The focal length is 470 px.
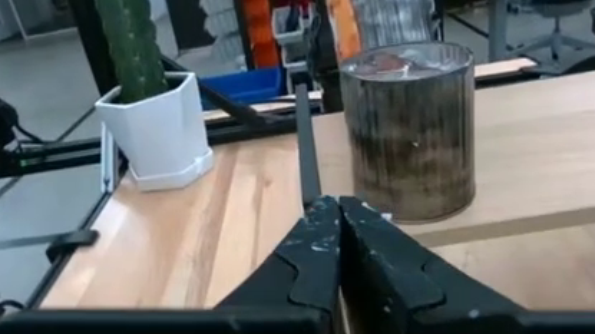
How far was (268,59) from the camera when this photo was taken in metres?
2.815

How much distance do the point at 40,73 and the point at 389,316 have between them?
17.473 ft

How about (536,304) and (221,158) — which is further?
(221,158)

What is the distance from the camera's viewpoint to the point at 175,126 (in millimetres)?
634

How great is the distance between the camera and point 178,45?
15.522ft

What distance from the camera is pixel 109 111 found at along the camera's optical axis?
2.030ft

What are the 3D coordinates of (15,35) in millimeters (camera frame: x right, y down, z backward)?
(-3186, -1485, -5058)

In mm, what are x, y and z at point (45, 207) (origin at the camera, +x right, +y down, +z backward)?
(-1424, 224, -2605)

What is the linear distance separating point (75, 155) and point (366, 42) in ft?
2.126

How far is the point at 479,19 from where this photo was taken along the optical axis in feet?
12.446

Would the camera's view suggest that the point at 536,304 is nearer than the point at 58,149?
Yes

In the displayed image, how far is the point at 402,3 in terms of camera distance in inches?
12.52

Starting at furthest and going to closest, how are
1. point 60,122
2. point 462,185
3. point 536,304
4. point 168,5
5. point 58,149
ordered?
point 168,5 > point 60,122 > point 58,149 > point 536,304 > point 462,185

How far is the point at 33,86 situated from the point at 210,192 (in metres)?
4.416

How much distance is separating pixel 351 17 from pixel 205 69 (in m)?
3.528

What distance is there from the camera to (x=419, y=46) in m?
0.295

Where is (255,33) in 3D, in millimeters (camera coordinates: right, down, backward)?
(-254, -808, -2764)

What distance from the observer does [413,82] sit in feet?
0.770

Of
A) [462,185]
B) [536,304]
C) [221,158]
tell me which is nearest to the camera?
[462,185]

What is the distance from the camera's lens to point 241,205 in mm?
603

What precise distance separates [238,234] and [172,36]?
460.1 cm

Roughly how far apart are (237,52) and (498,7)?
1.534 metres

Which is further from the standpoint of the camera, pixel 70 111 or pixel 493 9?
pixel 70 111
